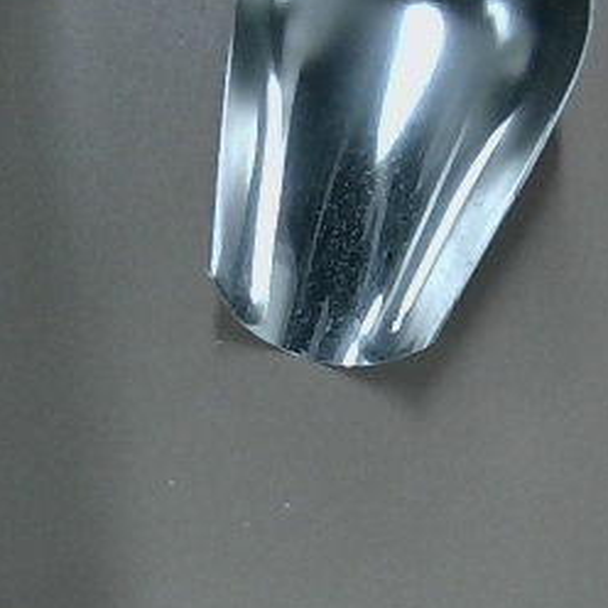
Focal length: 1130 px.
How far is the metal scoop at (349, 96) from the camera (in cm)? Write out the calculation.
Actual size: about 9.2 cm
Opposite edges: (226, 76), (552, 130)
Apparent size = sqrt((552 - 226)^2 + (130 - 76)^2) = 330 px
Depth = focal length * actual size / apparent size = 1130 * 9.2 / 330 = 31.5 cm
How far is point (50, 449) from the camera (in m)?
0.345
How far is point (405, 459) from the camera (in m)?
0.346
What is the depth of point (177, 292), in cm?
34.5
